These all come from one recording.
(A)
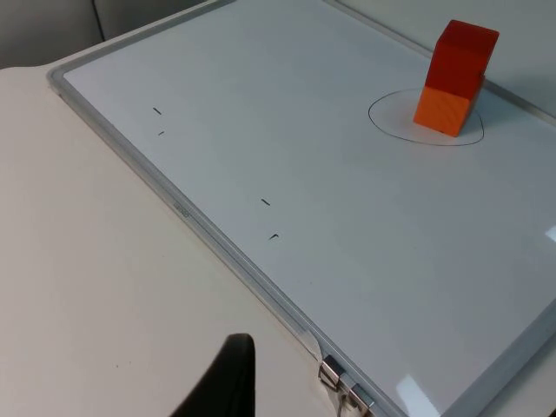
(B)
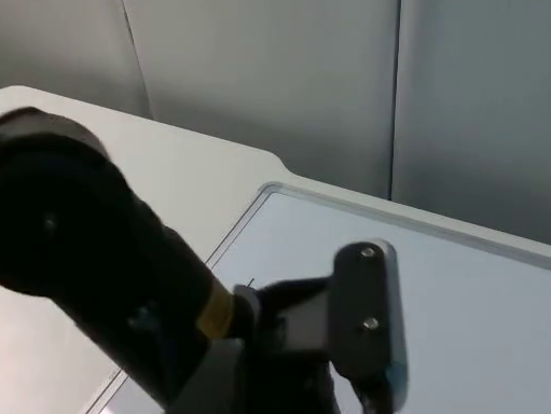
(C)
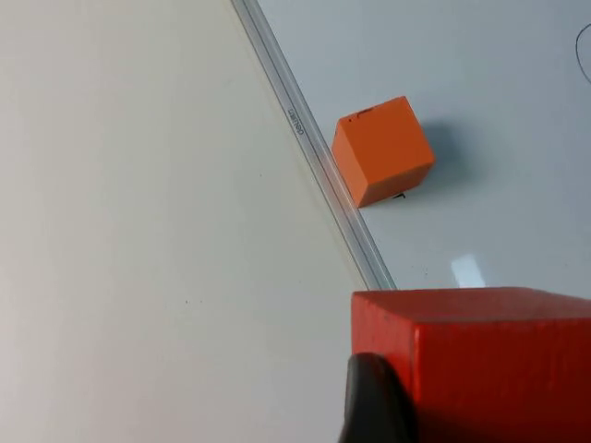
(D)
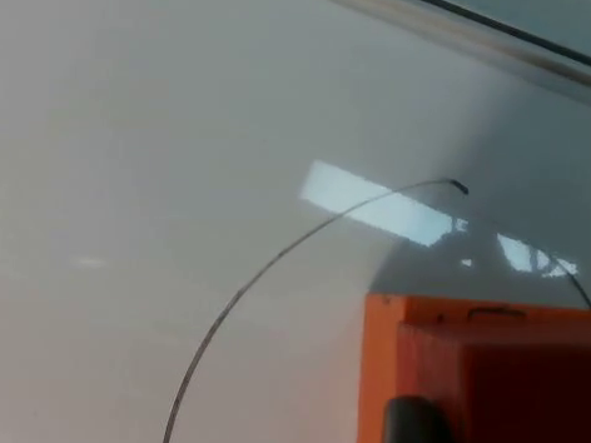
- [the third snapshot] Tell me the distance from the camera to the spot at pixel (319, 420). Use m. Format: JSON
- {"estimate_m": 0.374}
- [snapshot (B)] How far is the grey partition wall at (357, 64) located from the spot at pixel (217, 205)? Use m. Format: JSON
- {"estimate_m": 0.233}
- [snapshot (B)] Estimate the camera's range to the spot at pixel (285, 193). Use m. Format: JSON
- {"estimate_m": 0.786}
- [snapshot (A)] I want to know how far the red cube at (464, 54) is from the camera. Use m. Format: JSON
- {"estimate_m": 0.507}
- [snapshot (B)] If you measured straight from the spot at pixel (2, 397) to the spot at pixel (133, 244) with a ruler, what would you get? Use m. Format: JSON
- {"estimate_m": 0.464}
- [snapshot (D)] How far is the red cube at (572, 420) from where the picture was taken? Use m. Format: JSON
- {"estimate_m": 0.106}
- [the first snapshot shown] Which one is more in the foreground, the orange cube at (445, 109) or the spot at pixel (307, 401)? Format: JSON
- {"estimate": "spot at pixel (307, 401)"}
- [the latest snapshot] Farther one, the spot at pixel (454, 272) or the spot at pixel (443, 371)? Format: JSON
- {"estimate": "spot at pixel (454, 272)"}
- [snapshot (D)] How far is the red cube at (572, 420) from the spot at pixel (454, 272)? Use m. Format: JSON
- {"estimate_m": 0.099}
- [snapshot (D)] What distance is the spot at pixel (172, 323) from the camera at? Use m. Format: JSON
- {"estimate_m": 0.201}
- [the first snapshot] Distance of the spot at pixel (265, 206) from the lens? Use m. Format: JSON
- {"estimate_m": 0.513}
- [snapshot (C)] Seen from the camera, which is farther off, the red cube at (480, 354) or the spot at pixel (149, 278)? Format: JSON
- {"estimate": "spot at pixel (149, 278)"}
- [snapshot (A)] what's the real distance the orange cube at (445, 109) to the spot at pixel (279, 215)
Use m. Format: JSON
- {"estimate_m": 0.211}
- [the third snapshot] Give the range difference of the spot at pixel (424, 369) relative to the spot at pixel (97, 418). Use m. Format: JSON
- {"estimate_m": -0.261}
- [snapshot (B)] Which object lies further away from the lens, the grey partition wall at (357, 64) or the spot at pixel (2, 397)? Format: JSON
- {"estimate": "grey partition wall at (357, 64)"}
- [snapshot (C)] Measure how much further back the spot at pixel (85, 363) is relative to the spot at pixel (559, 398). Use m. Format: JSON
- {"estimate_m": 0.271}
